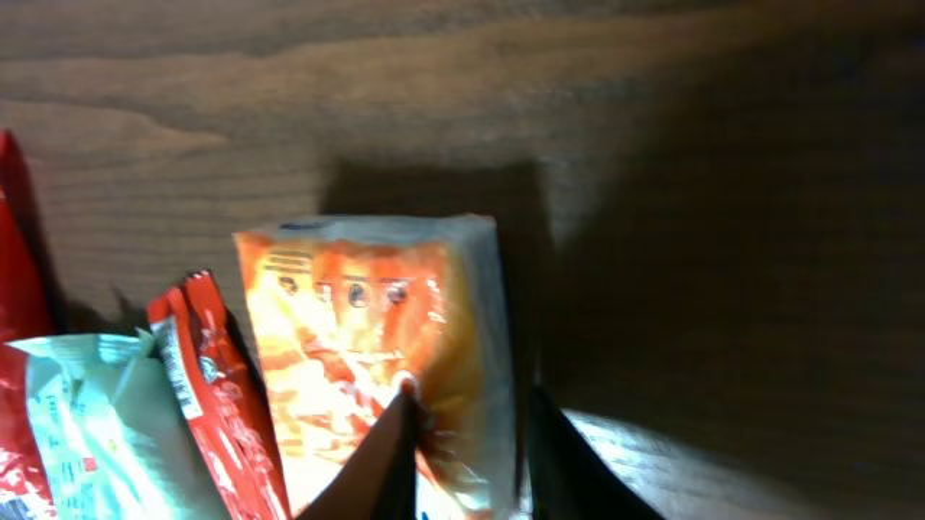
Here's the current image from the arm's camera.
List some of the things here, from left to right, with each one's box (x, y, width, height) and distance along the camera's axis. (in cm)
1. light green packet: [10, 329, 218, 191]; 14.1 cm
2. red snack packet: [147, 272, 144, 248]; 14.1 cm
3. orange snack packet: [236, 215, 279, 304]; 9.2 cm

